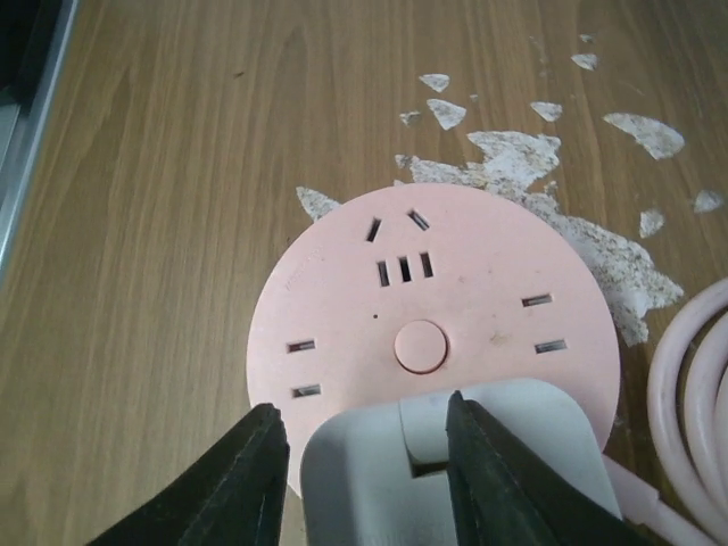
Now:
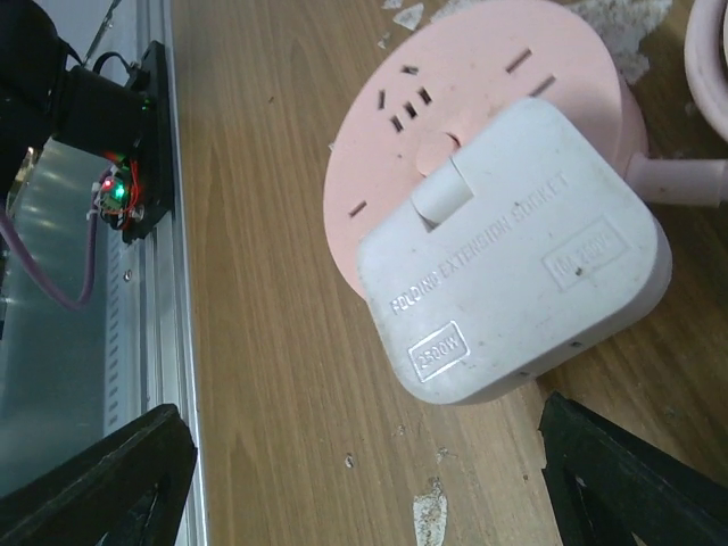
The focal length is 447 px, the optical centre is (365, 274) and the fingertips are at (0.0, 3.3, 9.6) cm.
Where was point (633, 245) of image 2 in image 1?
out of view
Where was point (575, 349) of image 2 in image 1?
out of view
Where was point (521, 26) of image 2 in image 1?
[549, 266]
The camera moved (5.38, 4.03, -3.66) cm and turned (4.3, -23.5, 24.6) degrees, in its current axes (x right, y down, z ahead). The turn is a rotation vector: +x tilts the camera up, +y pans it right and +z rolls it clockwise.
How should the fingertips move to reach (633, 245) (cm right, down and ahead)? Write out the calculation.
In image 1: out of view, so can't triangulate
Depth by eye ≈ 8.0 cm
Right of the camera = (x − centre x) × depth ÷ focal length = (633 − 365) × 8.0 ÷ 447 = 4.8 cm
Down from the camera = (y − centre y) × depth ÷ focal length = (245 − 274) × 8.0 ÷ 447 = -0.5 cm
Offset = (right, down, depth) − fingertips = (4.8, -0.5, 8.0) − (0.0, 3.3, 9.6) = (4.8, -3.8, -1.6) cm
If I closed now, would that point be between the fingertips? no
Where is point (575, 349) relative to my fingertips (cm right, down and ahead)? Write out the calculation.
In image 1: out of view, so can't triangulate
Depth by eye ≈ 9.0 cm
Right of the camera = (x − centre x) × depth ÷ focal length = (575 − 365) × 9.0 ÷ 447 = 4.2 cm
Down from the camera = (y − centre y) × depth ÷ focal length = (349 − 274) × 9.0 ÷ 447 = 1.5 cm
Offset = (right, down, depth) − fingertips = (4.2, 1.5, 9.0) − (0.0, 3.3, 9.6) = (4.2, -1.8, -0.6) cm
If I closed now, would that point be between the fingertips? maybe
